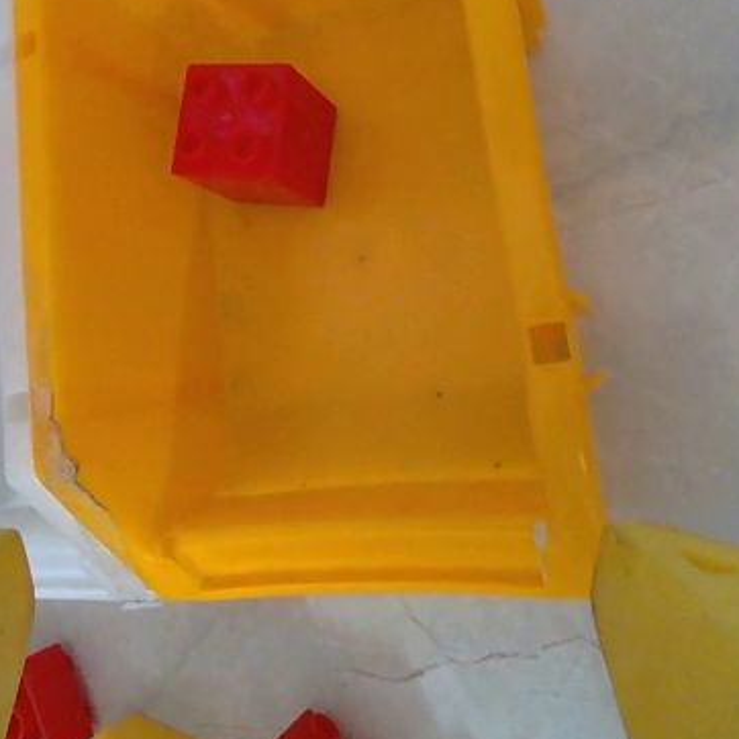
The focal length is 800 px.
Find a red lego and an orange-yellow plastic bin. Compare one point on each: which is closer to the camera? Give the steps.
Red lego: pixel (254, 141), depth ~ 21.4 cm
Orange-yellow plastic bin: pixel (294, 401), depth ~ 24.3 cm
Compare the depths: 21.4 < 24.3
Closer to the camera: red lego
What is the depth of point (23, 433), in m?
0.189
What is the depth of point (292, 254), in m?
0.249
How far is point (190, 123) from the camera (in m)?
0.222
